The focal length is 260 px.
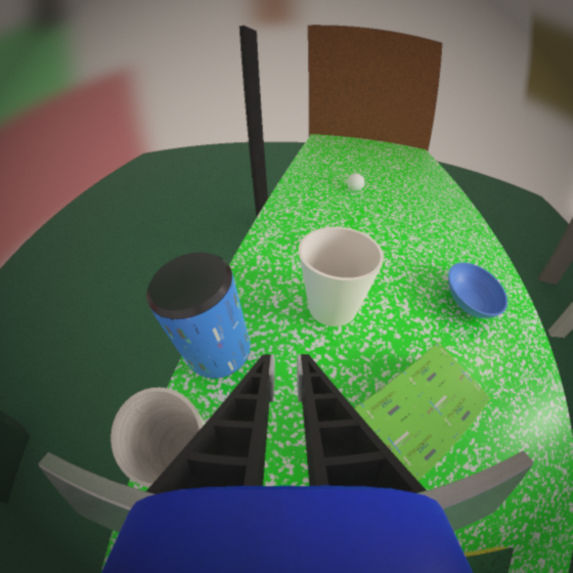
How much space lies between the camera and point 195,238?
2.01m

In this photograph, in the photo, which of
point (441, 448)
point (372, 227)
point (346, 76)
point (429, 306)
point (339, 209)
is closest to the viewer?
point (441, 448)

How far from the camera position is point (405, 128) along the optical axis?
33.43 inches

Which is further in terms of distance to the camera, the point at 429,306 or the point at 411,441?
the point at 429,306

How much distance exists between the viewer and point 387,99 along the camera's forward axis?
784 mm

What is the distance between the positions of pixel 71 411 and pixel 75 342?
0.52 meters

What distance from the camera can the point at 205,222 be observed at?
2.19 metres

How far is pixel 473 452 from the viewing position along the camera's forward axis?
0.17 meters

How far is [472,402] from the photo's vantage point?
17.3 cm

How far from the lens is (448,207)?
0.50 m

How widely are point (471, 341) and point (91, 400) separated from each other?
1623mm

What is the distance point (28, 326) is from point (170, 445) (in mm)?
2403

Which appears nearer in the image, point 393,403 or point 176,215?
point 393,403

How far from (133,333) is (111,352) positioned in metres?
0.19

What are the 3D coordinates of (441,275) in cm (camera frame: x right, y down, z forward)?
(23.7, -1.6, 34.1)

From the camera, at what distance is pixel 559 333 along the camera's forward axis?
1.10m

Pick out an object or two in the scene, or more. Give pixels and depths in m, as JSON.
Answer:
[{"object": "box", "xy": [425, 409], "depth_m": 0.177}, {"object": "ball", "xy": [355, 181], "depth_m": 0.511}, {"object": "bowl", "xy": [477, 291], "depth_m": 0.311}, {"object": "can", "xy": [201, 313], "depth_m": 0.172}, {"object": "cup", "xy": [338, 261], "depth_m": 0.300}]

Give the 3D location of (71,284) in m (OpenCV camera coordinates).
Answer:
(-1.895, -0.014, 1.689)
